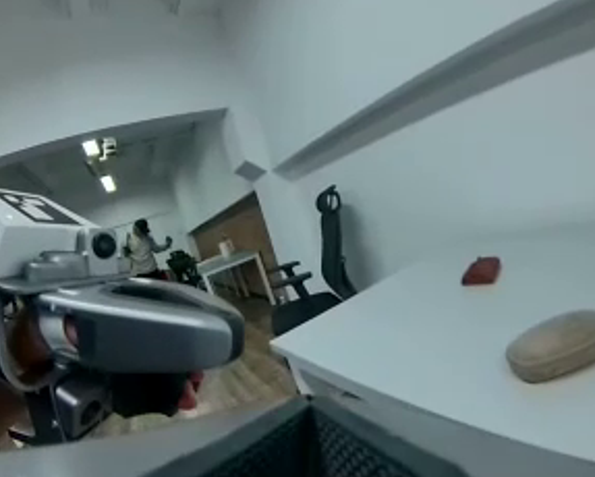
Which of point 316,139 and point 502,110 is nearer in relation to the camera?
point 502,110

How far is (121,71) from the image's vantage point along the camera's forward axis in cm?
225.2

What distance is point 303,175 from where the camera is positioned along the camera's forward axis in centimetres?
250.6

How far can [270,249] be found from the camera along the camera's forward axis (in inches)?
146.38

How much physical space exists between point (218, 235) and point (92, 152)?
8.170 ft

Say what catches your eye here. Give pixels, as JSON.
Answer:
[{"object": "case", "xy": [560, 343]}]

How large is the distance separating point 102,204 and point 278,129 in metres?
4.657

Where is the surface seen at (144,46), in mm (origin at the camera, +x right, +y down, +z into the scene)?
(-1339, -1653, 2327)

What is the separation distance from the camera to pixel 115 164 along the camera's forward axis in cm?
545.8

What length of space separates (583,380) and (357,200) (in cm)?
178.4

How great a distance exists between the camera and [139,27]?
230.9 cm

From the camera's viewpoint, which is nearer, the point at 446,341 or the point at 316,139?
the point at 446,341

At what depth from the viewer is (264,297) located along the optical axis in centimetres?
461.0

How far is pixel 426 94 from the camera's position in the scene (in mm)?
1328

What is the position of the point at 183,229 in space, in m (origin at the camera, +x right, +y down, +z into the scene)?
(-2.254, -0.184, 6.013)

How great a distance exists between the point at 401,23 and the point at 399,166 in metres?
0.725

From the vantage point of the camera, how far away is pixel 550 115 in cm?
89.3
